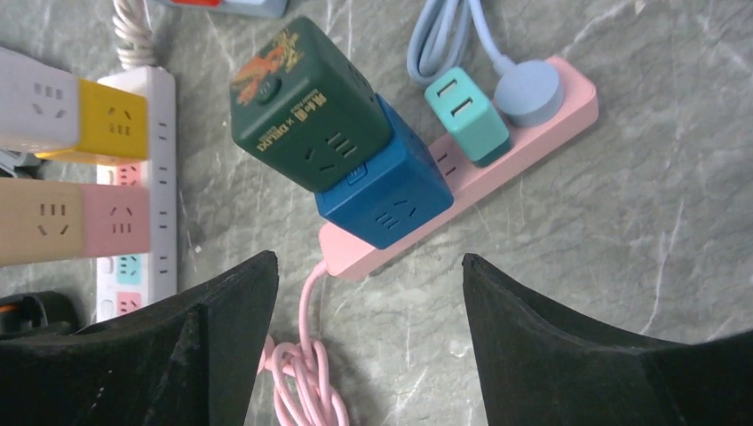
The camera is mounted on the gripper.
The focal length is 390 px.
Q1. Which direction, left or right as seen by the camera, moves the teal plug at (461, 106) horizontally farther from the dark green cube at (306, 115)?
Options: left | right
A1. right

Q2. Imagine looking back at the camera from the far side of the scene. Would the teal plug at (461, 106) be on your right or left compared to the dark green cube at (306, 115)?
Options: left | right
A2. left

Q3. Would someone who claims the round light-blue plug at (529, 93) lies right of the image centre be mistaken?
Options: no | yes
A3. no

Q4. Measured horizontally, which side edge of the photo is a longer distance from the round light-blue plug at (529, 93): left or right?
Options: left | right
A4. left

